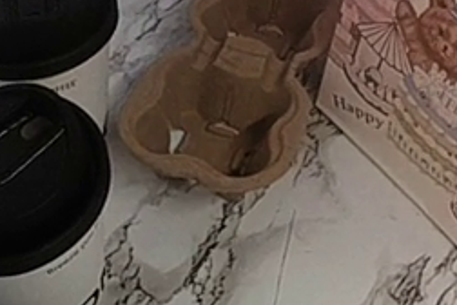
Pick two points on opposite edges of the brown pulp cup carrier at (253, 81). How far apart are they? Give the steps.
Actual size ≈ 9.5 cm
Opposite edges: (169, 54), (310, 100)
Size in pixels = √((310 - 169)² + (100 - 54)²) = 148 px
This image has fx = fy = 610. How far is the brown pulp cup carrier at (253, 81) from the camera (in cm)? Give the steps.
Distance = focal length × actual size / size in pixels = 610 × 9.5 / 148 = 39.2 cm
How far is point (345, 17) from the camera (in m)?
0.354
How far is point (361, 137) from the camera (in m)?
0.402
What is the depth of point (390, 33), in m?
0.333
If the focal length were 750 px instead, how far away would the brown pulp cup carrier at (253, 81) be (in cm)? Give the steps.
Distance = focal length × actual size / size in pixels = 750 × 9.5 / 148 = 48.1 cm
